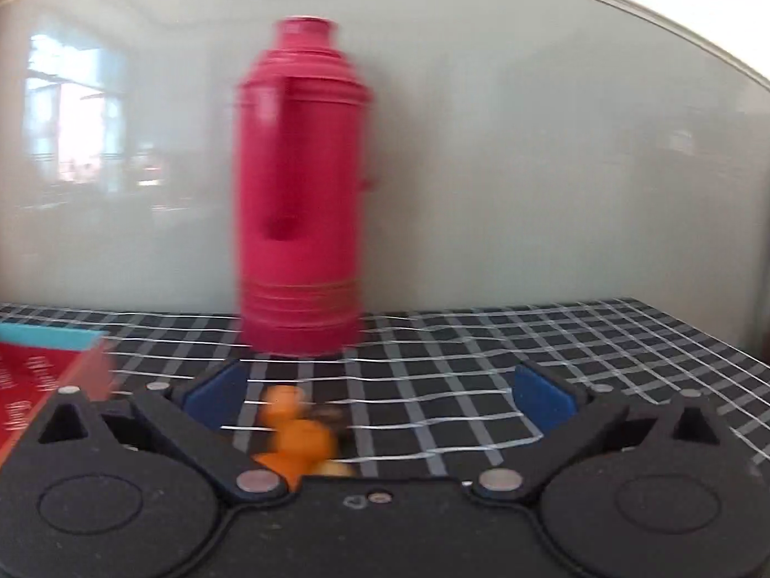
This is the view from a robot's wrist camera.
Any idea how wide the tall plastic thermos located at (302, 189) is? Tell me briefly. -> Around 13.5 cm, I'd say.
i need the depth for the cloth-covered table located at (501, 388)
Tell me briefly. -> 36.0 cm from the camera.
